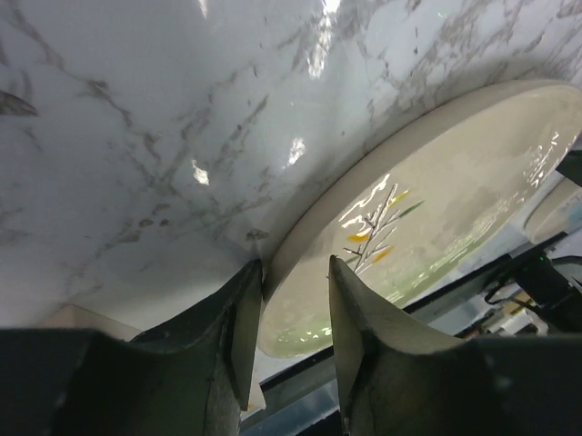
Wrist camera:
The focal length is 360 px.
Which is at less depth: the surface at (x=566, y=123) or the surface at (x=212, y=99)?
The surface at (x=212, y=99).
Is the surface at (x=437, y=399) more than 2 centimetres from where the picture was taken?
Yes.
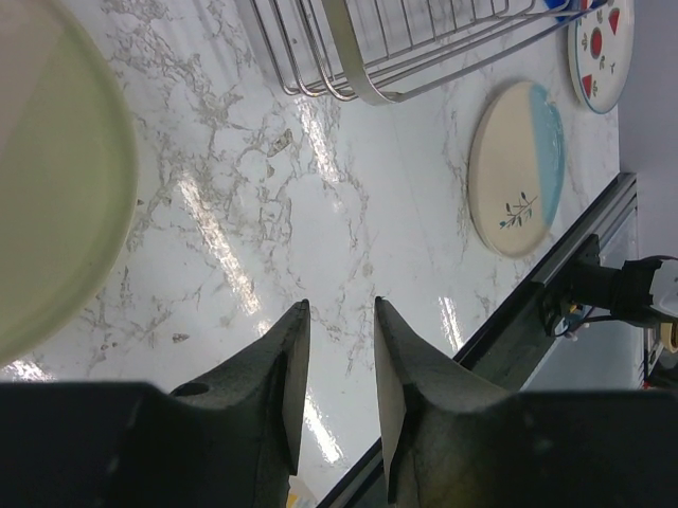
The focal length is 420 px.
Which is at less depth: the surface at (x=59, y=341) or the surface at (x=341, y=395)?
The surface at (x=59, y=341).
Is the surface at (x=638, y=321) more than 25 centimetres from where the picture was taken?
Yes.
